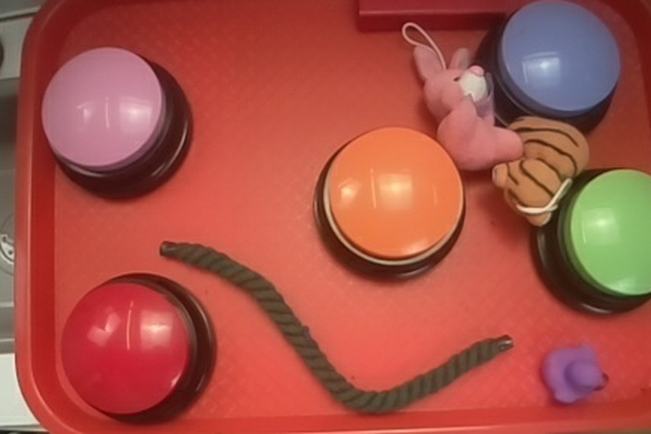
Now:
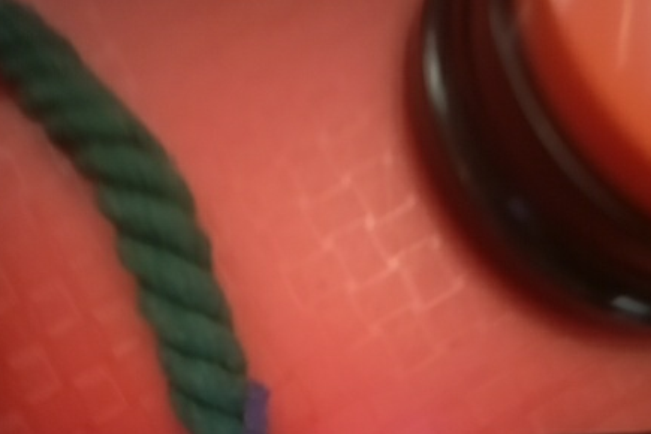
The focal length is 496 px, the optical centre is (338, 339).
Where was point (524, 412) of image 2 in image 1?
[380, 312]
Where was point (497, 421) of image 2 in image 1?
[373, 317]
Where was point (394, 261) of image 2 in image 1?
[330, 282]
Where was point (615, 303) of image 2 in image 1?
[390, 275]
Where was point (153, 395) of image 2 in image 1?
[278, 340]
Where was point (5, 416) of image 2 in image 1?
[241, 358]
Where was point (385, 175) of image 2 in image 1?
[320, 258]
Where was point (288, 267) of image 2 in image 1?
[302, 294]
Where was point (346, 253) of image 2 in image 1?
[316, 284]
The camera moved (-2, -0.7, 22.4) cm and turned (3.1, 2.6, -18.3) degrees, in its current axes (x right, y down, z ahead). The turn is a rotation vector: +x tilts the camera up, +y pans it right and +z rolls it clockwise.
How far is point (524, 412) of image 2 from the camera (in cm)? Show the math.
Same point in image 1: (380, 312)
Lens distortion: small
With the camera's turn undone = (380, 312) rotated by (-3.1, -2.6, 18.3) degrees = (360, 349)
Shift in x = 360 - 524 = -164 px
Pixels from centre = 360 - 338 = 22 px
Depth = (focal length × move right - pixels from centre × move ahead) / shift = (496 × (-2) - 22 × 22.4) / (-164) = (-992 - 492.8) / (-164) = -1484.8 / (-164) = 9.1 cm
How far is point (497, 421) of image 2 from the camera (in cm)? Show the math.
Same point in image 1: (373, 317)
Lens distortion: small
With the camera's turn undone = (373, 317) rotated by (-3.1, -2.6, 18.3) degrees = (352, 352)
Shift in x = 352 - 497 = -145 px
Pixels from centre = 352 - 338 = 14 px
Depth = (focal length × move right - pixels from centre × move ahead) / shift = (496 × (-2) - 14 × 22.4) / (-145) = (-992 - 313.6) / (-145) = -1305.6 / (-145) = 9.0 cm
